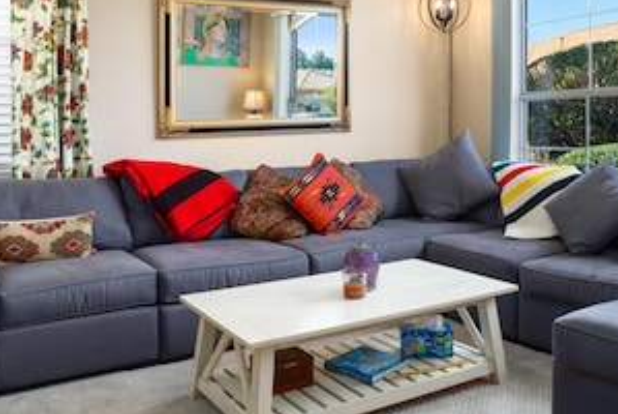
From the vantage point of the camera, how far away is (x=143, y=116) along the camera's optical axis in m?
3.97

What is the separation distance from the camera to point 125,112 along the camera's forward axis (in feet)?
12.8

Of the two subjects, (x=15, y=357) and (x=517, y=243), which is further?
(x=517, y=243)

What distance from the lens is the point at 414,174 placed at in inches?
176

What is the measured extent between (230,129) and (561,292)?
7.16 ft

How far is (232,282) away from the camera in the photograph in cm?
326

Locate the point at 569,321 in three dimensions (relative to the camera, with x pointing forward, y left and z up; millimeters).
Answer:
(2307, -873, -377)

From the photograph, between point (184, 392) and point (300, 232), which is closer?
point (184, 392)

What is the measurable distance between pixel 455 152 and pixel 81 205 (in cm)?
230

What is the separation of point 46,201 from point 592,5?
3434mm

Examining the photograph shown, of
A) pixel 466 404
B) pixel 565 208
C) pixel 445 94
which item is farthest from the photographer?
pixel 445 94

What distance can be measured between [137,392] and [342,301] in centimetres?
95

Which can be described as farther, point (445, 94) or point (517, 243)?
point (445, 94)

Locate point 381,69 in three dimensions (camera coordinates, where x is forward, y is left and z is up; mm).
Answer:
(4796, -524, 1000)

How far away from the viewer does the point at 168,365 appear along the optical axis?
3.17m

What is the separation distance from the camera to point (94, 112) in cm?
381

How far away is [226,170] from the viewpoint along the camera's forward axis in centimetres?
423

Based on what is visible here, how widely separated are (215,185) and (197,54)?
0.86m

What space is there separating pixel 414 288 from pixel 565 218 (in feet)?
3.74

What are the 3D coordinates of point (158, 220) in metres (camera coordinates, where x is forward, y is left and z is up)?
(3.69, 0.81, -0.06)

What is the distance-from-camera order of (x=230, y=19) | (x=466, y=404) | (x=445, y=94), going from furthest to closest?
(x=445, y=94), (x=230, y=19), (x=466, y=404)

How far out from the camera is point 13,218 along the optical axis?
133 inches

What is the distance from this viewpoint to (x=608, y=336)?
7.12ft
